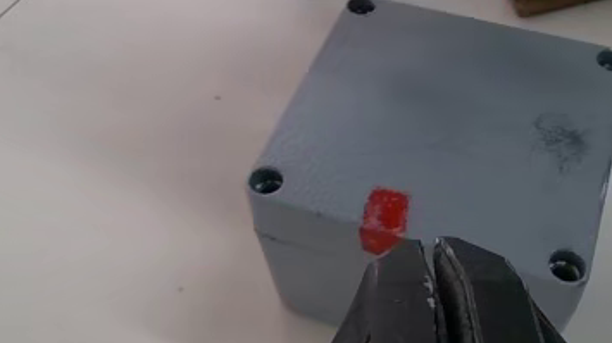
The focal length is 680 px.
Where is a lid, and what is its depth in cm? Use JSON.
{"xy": [450, 123], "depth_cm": 16.3}
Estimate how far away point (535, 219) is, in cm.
14.6
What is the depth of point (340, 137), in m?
0.16
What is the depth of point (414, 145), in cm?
16.0
